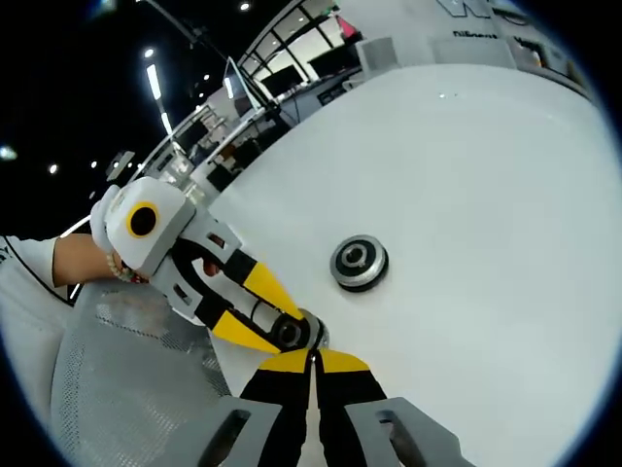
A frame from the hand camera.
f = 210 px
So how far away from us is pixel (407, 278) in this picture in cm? 13.3 cm.
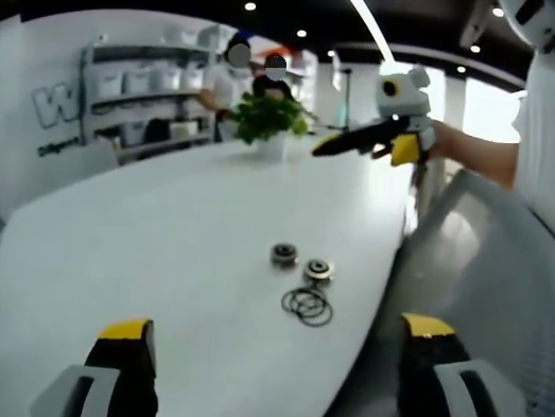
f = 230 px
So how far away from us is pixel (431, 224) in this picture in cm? 32.4 cm.
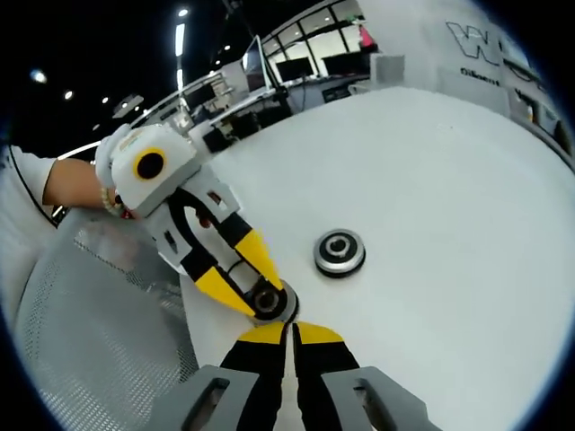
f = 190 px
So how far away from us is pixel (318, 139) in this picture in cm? 36.0 cm.
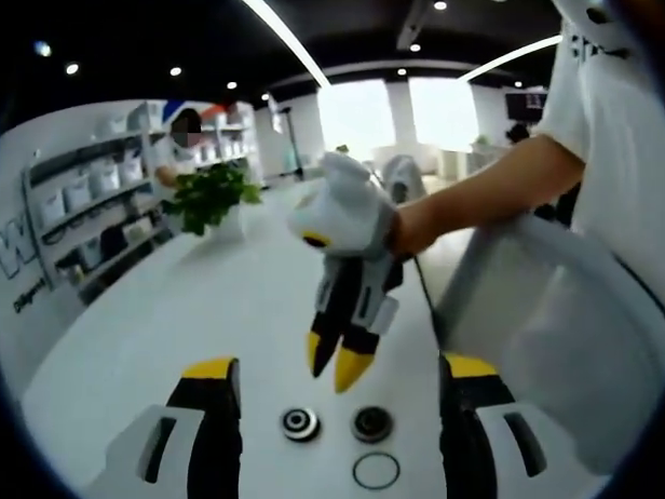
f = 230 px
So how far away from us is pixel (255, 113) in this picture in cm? 438.5 cm.
